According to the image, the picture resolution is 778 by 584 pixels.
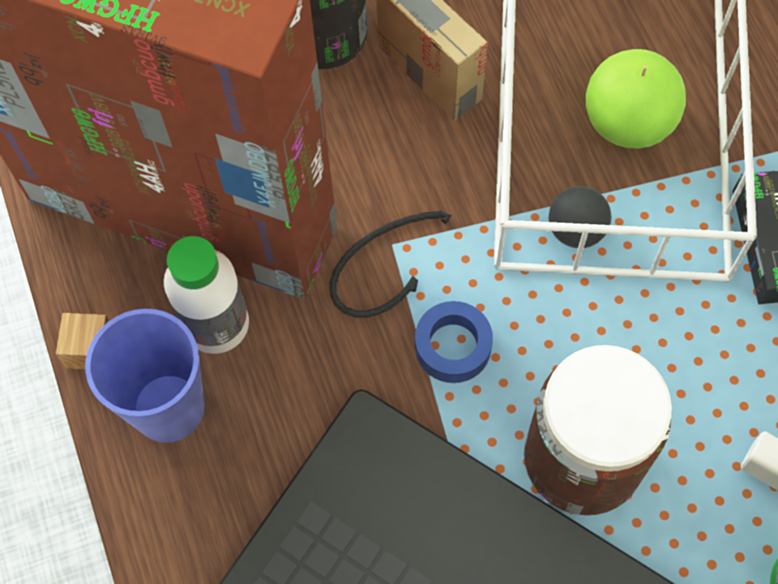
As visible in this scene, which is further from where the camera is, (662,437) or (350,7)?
(350,7)

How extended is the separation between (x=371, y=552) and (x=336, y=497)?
1.65 inches

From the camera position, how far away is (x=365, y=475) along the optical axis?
0.842 meters

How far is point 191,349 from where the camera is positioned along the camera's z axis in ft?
2.627

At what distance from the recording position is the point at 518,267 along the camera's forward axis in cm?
90.2

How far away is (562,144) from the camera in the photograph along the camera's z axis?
0.945 meters

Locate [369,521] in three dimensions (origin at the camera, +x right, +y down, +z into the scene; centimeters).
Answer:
(-1.3, 14.5, 83.1)

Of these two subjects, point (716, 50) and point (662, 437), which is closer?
point (662, 437)

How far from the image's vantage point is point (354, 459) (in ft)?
2.777

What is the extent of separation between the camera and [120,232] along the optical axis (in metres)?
0.921

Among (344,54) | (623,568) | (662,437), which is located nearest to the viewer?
(662,437)

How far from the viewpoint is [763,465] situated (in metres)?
0.823

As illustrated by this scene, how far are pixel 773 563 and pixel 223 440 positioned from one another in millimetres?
362

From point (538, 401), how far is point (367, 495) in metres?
0.139

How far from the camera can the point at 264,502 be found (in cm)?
84.9

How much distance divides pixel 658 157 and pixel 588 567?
302 millimetres

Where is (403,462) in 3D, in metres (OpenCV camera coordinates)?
(0.009, 0.110, 0.845)
